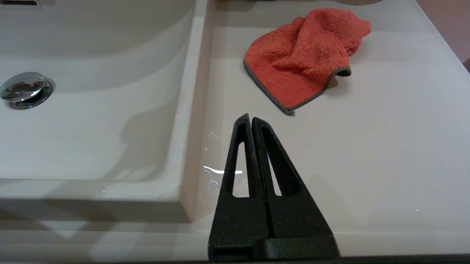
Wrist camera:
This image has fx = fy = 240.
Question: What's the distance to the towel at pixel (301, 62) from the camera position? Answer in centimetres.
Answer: 30.9 centimetres

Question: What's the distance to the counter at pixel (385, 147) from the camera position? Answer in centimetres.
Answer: 27.1 centimetres

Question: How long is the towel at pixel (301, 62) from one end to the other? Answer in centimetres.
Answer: 17.3 centimetres

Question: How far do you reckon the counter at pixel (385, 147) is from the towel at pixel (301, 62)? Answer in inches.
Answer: 5.7 inches

